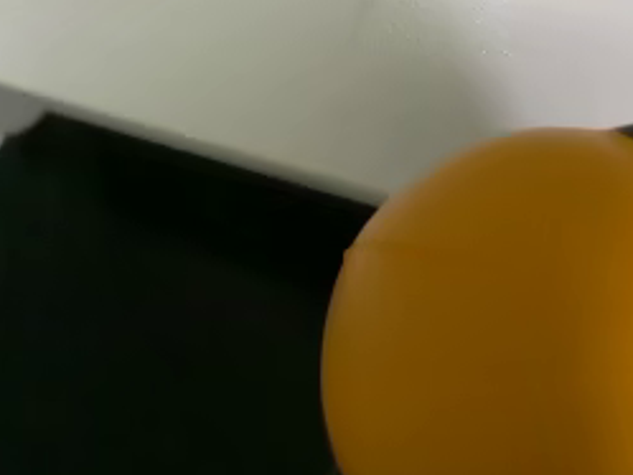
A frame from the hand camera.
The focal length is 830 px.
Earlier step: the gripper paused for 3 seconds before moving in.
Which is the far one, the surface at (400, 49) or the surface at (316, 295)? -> the surface at (316, 295)
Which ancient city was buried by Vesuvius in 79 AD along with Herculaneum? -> Pompeii was buried along with Herculaneum.
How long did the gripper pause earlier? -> The gripper paused for 3 seconds.
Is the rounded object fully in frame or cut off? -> Cut off by the frame
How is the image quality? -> The image is soft and somewhat blurry, with very little detail in the dark area.
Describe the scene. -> A smooth, rounded orange object fills much of the right side, very close to the camera. Behind it is a pale surface across the top, with a large, very dark area below it on the left.
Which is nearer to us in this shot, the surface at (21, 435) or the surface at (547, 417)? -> the surface at (547, 417)
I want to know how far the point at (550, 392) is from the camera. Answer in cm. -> 7.1 cm
